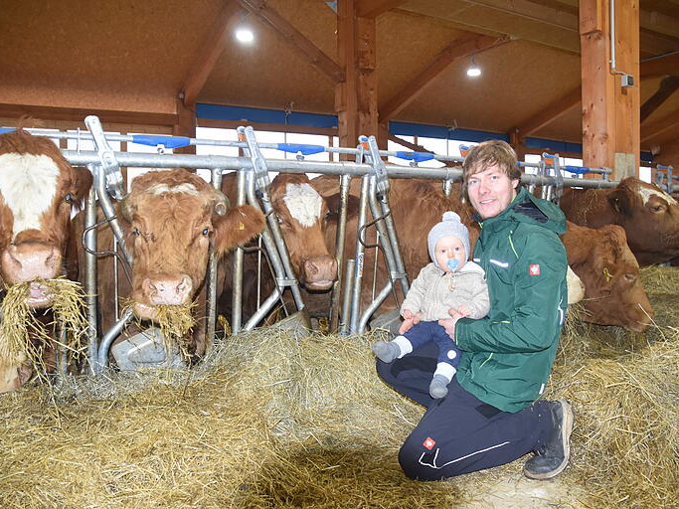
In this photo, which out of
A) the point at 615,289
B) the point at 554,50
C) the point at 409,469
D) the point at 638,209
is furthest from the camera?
the point at 554,50

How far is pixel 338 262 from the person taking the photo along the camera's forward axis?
4250 millimetres

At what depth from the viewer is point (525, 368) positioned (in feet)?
8.12

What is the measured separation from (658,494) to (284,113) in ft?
48.6

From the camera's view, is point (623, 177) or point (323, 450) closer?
point (323, 450)

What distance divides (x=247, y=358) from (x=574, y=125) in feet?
68.7

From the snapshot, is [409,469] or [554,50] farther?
[554,50]

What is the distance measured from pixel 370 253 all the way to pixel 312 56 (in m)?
4.93

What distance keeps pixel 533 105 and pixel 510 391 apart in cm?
1803

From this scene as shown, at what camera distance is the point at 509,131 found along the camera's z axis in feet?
66.1

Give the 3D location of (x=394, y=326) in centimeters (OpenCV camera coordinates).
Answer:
(44, 58, 430)

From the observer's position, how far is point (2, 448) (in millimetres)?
2330

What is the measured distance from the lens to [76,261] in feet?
12.4

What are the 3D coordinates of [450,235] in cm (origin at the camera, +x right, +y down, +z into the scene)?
(61, -11, 292)

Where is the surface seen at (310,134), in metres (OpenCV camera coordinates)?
(-0.89, -3.71, 16.64)

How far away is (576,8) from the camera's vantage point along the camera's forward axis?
985 centimetres

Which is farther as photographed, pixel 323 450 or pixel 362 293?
pixel 362 293

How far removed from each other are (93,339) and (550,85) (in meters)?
17.1

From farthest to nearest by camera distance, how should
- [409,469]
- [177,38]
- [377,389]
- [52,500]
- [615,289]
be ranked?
1. [177,38]
2. [615,289]
3. [377,389]
4. [409,469]
5. [52,500]

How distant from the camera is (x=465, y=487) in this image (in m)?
2.44

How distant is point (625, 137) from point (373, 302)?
12.1 feet

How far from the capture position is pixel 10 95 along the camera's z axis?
39.5ft

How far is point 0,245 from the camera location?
2.98 metres
